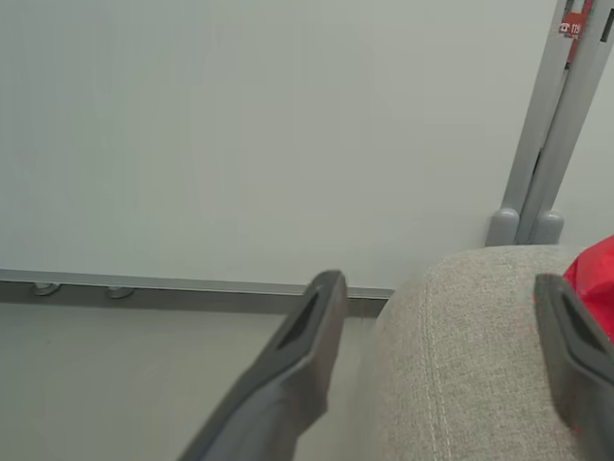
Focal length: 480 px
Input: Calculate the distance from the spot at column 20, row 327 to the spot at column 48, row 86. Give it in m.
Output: 0.361
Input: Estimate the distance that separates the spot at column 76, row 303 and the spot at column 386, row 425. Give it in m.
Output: 0.653
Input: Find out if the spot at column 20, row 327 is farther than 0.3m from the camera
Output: Yes
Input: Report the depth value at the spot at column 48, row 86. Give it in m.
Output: 0.589
